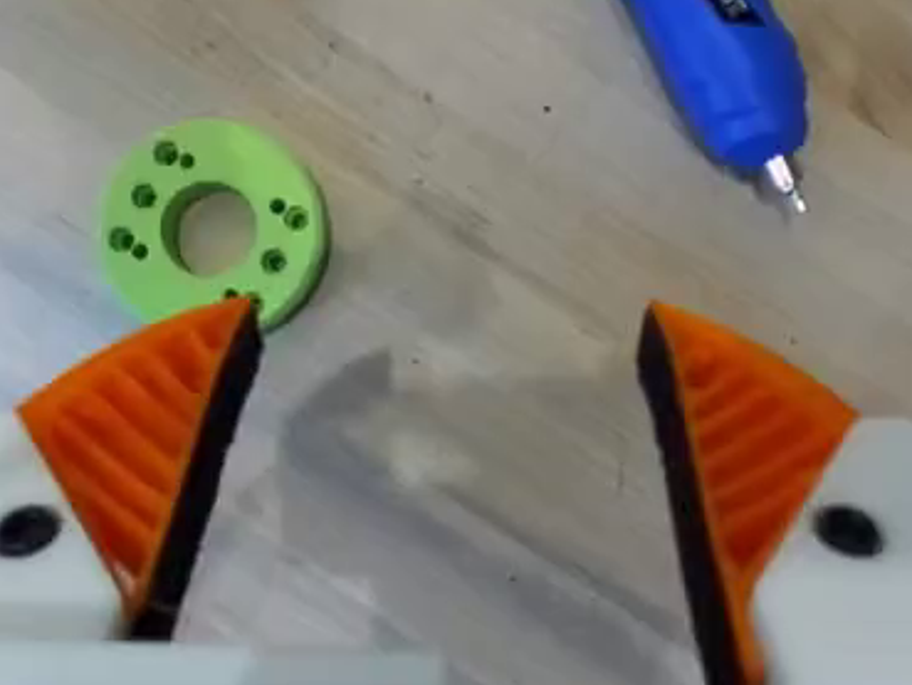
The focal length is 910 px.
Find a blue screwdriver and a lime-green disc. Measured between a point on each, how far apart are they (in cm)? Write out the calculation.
Blue screwdriver: at (703, 1), depth ≈ 34.3 cm
Lime-green disc: at (211, 233), depth ≈ 37.1 cm
Gap in the image plane ≈ 21.1 cm
Depth gap = 37.1 − 34.3 = 2.8 cm
Distance = √(gap in the image plane² + depth gap²) = √(21.1² + 2.8²) = 21.3 cm
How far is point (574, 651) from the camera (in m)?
0.366
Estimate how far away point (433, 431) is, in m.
0.372
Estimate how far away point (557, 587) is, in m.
0.368
